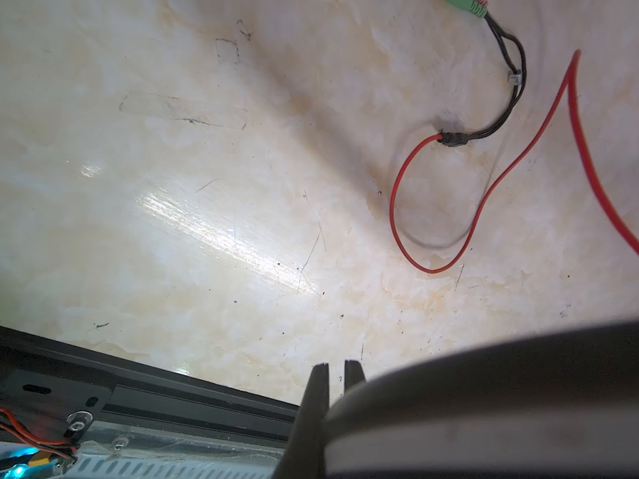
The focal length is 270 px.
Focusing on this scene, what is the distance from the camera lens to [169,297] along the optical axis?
21.8 cm

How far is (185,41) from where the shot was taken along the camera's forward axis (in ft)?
0.50

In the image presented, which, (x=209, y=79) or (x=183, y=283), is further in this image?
(x=183, y=283)

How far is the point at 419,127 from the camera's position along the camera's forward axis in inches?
8.28

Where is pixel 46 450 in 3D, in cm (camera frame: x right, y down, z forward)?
(-20.4, 14.8, 22.1)

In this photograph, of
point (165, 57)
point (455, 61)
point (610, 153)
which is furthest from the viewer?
point (610, 153)

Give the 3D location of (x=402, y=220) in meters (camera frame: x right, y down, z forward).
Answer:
(0.078, -0.017, 0.246)

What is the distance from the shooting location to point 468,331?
1.171ft

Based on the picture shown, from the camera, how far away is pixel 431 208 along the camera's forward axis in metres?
0.25

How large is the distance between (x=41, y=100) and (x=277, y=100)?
0.12 m

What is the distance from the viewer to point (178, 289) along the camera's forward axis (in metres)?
0.22

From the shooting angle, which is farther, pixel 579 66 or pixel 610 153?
pixel 610 153

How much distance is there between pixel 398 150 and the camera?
0.703 feet

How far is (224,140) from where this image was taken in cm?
17.9

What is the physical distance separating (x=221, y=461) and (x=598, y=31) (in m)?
0.55

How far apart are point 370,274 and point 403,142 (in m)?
0.12
